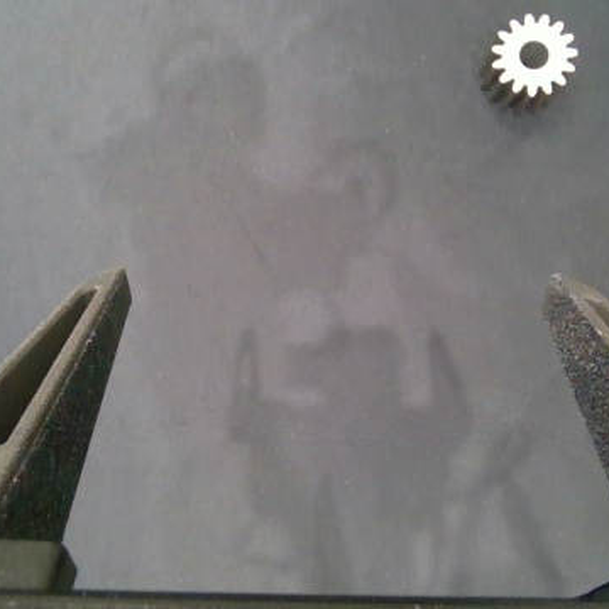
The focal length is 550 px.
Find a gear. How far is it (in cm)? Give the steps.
Location: (530, 65)
Edges: (495, 45), (566, 81)
Span in the image = sqrt((566 - 495)**2 + (81 - 45)**2) = 80 px
True span ~ 4.0 cm
Depth = focal length * true span / span in the image = 550 * 4.0 / 80 = 27.5 cm
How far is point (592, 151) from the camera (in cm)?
30.0
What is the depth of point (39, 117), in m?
0.32
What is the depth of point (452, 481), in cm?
30.6
